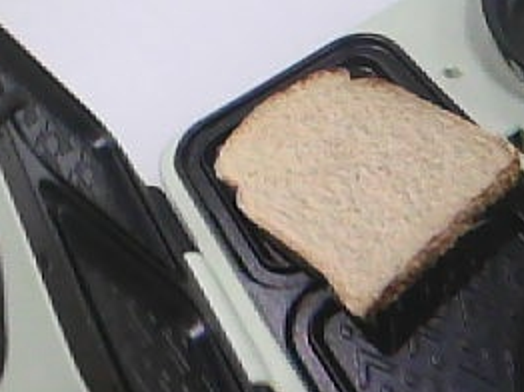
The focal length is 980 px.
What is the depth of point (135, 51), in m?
0.68
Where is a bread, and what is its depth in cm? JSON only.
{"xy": [367, 179], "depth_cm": 46.4}
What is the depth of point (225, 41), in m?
0.66
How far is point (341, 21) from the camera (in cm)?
63.7
